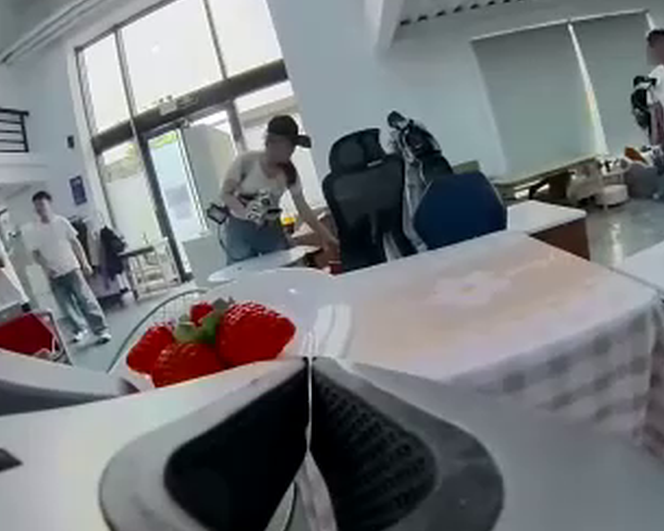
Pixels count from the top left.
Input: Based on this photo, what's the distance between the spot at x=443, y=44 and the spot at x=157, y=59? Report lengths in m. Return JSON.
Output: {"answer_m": 4.22}
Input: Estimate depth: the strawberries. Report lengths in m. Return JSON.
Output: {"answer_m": 0.17}
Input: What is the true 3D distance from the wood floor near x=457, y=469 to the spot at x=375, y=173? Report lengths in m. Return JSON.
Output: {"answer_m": null}
